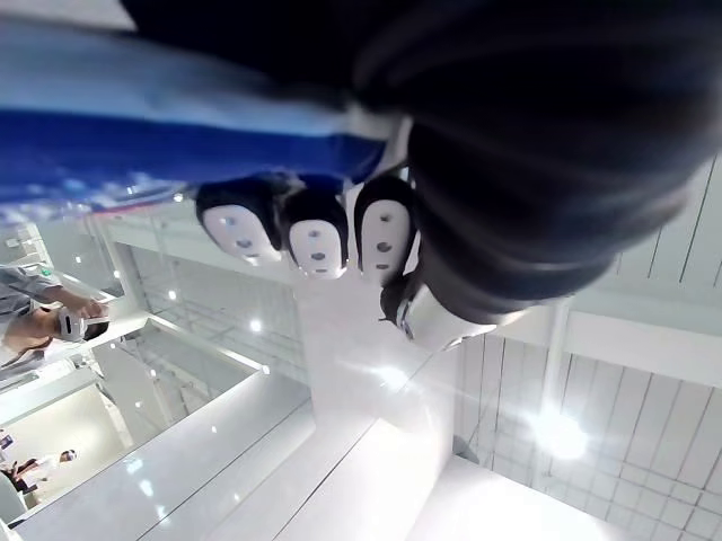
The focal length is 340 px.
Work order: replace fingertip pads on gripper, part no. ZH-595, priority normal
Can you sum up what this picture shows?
A black robotic hand with white fingertip pads is by a blurry blue and white object in a bright white room, with people off to the left.
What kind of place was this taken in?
Bright white indoor space
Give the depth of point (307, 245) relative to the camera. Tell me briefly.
The range from the camera to point (307, 245) is 4 inches.
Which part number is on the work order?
The part number is ZH-595.
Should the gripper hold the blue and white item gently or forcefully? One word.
Gently
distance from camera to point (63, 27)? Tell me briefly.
Relative to the camera, point (63, 27) sits at a depth of 2 inches.
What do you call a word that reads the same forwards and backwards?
A palindrome
